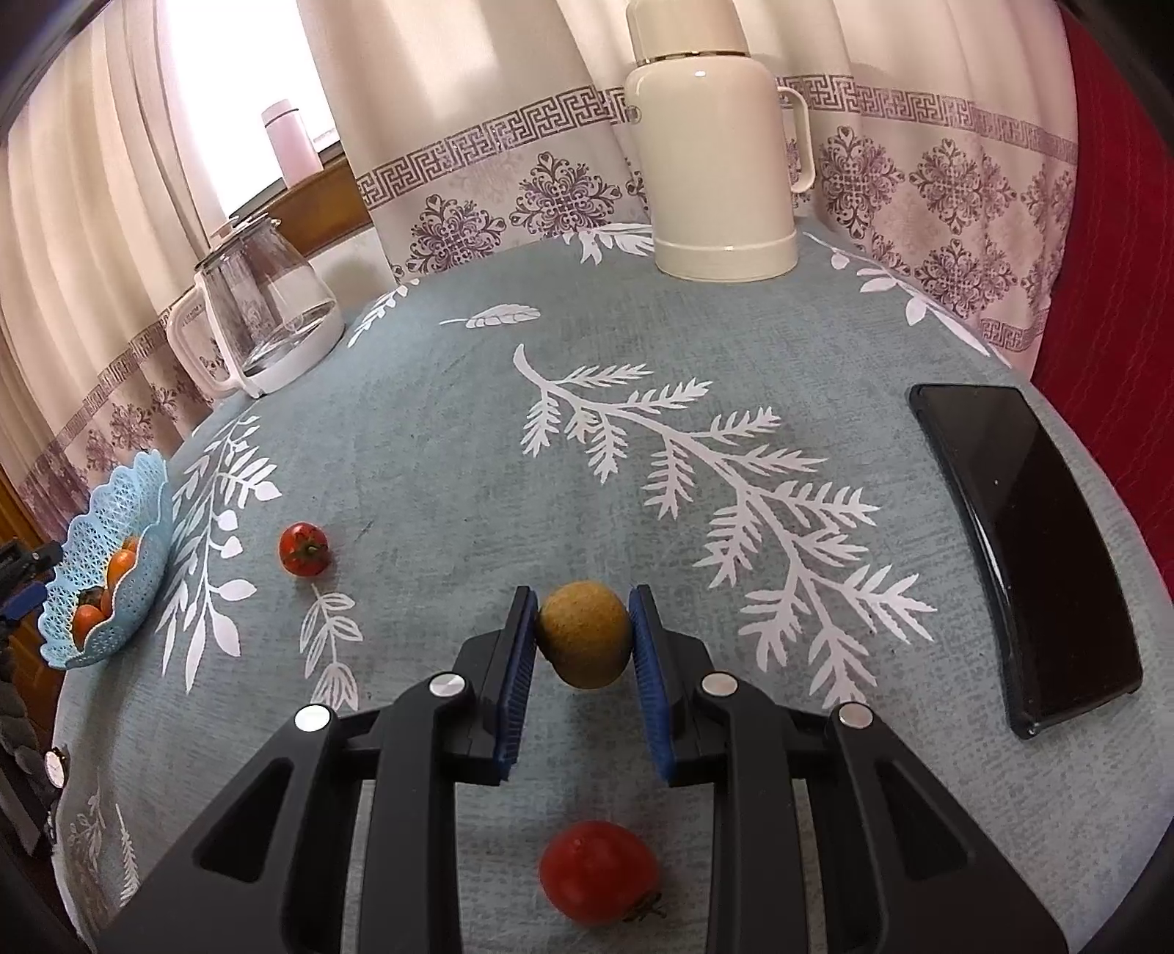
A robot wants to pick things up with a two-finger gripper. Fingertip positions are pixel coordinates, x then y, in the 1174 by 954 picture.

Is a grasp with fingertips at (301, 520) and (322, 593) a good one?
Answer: Yes

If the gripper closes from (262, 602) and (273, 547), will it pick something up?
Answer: No

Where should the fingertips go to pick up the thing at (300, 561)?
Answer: [[289, 600], [313, 520]]

